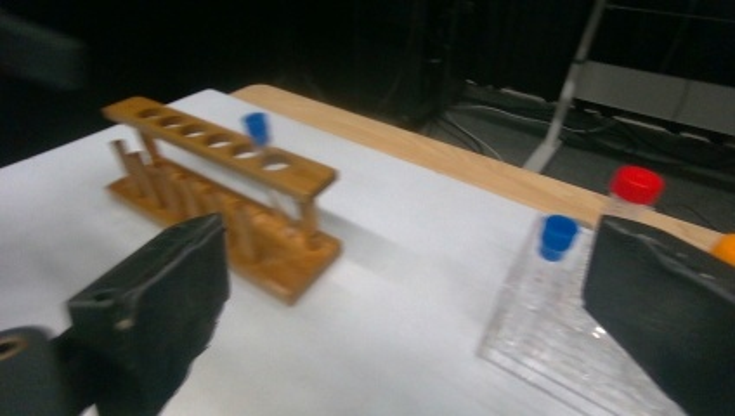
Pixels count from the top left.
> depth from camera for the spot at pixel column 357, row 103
1.66m
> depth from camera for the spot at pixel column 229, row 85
1.36m
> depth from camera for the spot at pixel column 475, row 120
1.87m
